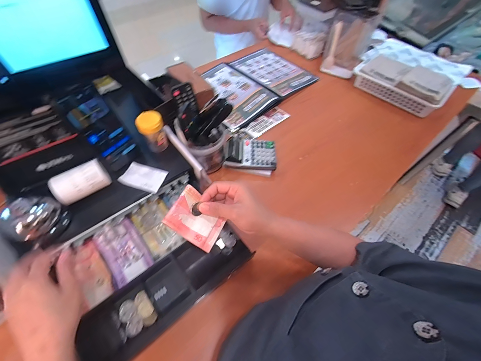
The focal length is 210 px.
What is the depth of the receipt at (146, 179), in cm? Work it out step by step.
Endpoints: (117, 179), (168, 172)
Real size ≈ 10.6 cm
Size in pixels = √((168 − 117)² + (179 − 172)²) = 51 px
Depth = focal length × real size ÷ size in pixels = 210 × 10.6 ÷ 51 = 43.6 cm
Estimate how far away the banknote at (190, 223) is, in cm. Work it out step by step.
Endpoints: (174, 203), (219, 234)
Real size ≈ 8.1 cm
Size in pixels = √((219 − 174)² + (234 − 203)²) = 55 px
Depth = focal length × real size ÷ size in pixels = 210 × 8.1 ÷ 55 = 30.9 cm
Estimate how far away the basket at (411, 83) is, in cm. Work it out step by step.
Endpoints: (363, 64), (444, 102)
Real size ≈ 32.6 cm
Size in pixels = √((444 − 363)² + (102 − 64)²) = 89 px
Depth = focal length × real size ÷ size in pixels = 210 × 32.6 ÷ 89 = 76.9 cm
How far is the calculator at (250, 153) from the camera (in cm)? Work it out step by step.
Endpoints: (224, 152), (276, 156)
Real size ≈ 14.0 cm
Size in pixels = √((276 − 224)² + (156 − 152)²) = 52 px
Depth = focal length × real size ÷ size in pixels = 210 × 14.0 ÷ 52 = 56.5 cm
